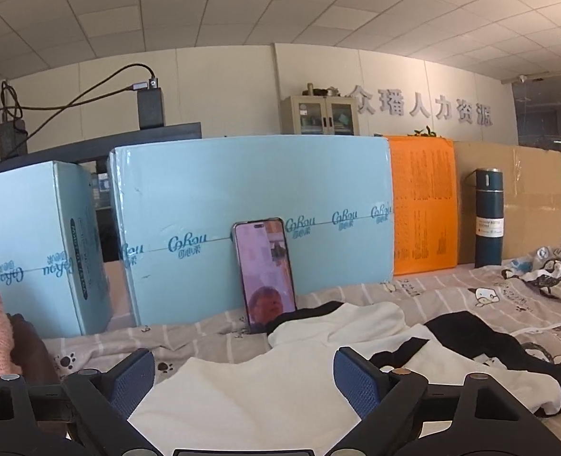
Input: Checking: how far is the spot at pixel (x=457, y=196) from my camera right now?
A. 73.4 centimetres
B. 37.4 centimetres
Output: A
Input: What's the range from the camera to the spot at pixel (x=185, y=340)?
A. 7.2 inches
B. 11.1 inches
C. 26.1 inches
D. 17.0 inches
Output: D
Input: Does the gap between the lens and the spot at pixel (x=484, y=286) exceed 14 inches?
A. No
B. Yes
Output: B
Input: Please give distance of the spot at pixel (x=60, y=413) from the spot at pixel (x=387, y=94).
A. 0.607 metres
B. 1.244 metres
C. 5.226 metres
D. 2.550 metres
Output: C
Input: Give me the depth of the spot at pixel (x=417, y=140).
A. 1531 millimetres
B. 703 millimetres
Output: B
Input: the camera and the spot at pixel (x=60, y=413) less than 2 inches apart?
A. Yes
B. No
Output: B
